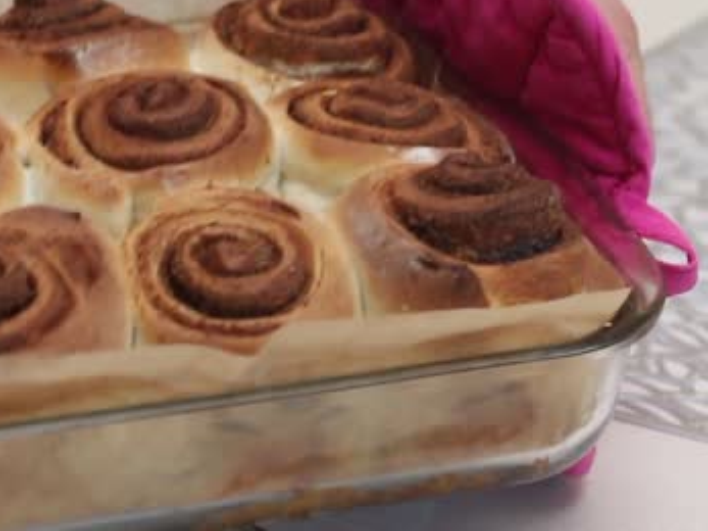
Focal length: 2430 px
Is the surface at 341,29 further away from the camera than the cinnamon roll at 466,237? yep
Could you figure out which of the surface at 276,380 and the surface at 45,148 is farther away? the surface at 45,148
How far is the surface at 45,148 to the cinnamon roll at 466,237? 133 millimeters
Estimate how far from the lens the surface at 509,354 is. 632 millimeters
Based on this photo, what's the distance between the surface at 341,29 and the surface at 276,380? 195 millimeters
